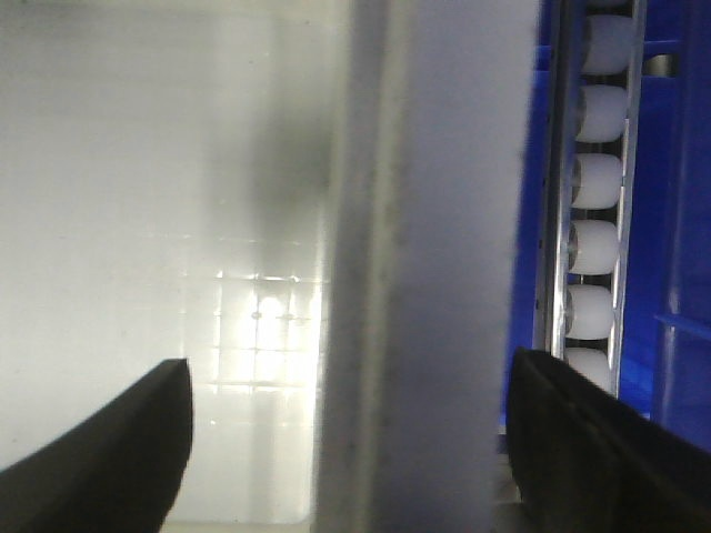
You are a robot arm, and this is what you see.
<question>I'd like the distance from the camera to the spot at (692, 271).
1) 0.281m
2) 0.591m
3) 2.618m
4) 1.244m</question>
<answer>1</answer>
<question>Please identify which of the spot at (489, 33) and the spot at (119, 259) is nearest the camera.
1) the spot at (489, 33)
2) the spot at (119, 259)</question>
<answer>1</answer>
<question>What depth would a depth sensor at the camera report for the spot at (500, 69)?
1) 0.066m
2) 0.041m
3) 0.025m
4) 0.106m</question>
<answer>1</answer>
<question>Tell me how far it is between the spot at (64, 68) and the spot at (692, 271).
1) 0.221m
2) 0.492m
3) 0.330m
4) 0.734m</question>
<answer>3</answer>
